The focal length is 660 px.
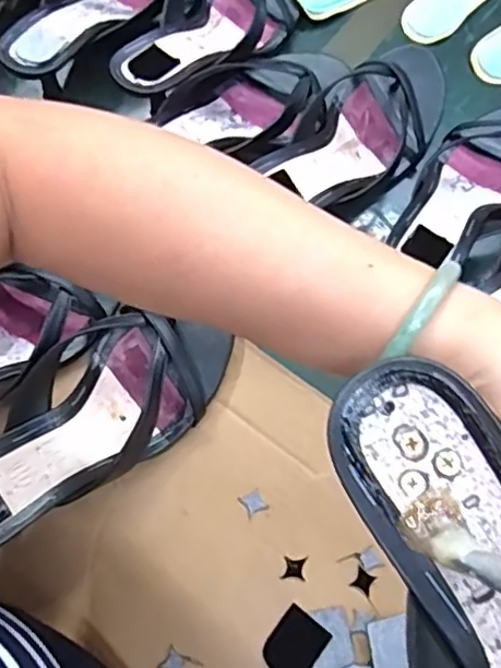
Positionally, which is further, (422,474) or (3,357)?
(3,357)

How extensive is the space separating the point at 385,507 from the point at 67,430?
0.817 feet

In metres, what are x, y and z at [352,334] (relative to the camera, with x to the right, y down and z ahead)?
(0.038, 0.000, 0.244)

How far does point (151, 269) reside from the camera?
0.822ft

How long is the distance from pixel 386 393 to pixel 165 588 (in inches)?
9.98

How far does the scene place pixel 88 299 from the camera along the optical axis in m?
0.443

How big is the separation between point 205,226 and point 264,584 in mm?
264

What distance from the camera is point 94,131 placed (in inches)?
9.86

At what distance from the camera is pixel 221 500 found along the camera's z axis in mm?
434

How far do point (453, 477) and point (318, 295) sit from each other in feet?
0.259

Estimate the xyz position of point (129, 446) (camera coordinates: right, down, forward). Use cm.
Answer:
(-7.3, 6.8, 39.9)

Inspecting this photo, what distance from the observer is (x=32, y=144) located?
9.72 inches

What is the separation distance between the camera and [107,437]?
1.398ft

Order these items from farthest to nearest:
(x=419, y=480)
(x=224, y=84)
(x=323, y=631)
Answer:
(x=224, y=84) > (x=323, y=631) > (x=419, y=480)

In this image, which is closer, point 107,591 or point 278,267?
point 278,267

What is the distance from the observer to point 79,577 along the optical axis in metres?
0.418

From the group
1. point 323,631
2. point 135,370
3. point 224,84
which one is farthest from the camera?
point 224,84

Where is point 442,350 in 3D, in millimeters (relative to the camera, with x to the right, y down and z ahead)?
(69, 6, 236)

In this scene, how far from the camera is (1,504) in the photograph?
38.2cm

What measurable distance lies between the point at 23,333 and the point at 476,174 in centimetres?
38.5

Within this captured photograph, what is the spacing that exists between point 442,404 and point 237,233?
9.7cm

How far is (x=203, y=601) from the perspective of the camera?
0.416 metres

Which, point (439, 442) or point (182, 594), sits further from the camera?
point (182, 594)
